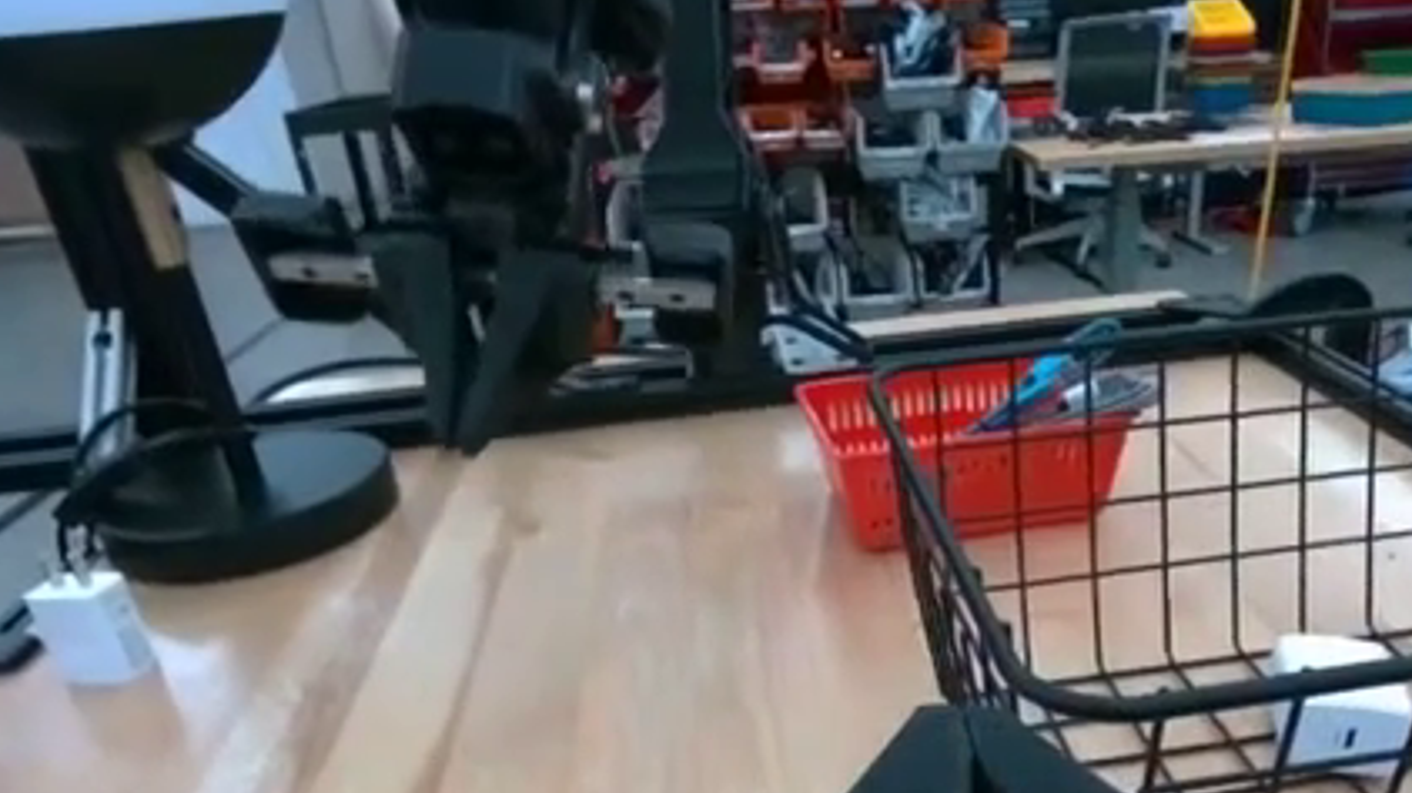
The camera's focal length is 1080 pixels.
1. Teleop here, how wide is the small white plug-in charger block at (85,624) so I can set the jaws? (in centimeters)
The width across the small white plug-in charger block at (85,624) works out to 4 cm.
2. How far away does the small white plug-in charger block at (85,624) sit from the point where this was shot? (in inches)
The camera sees the small white plug-in charger block at (85,624) at a depth of 18 in.
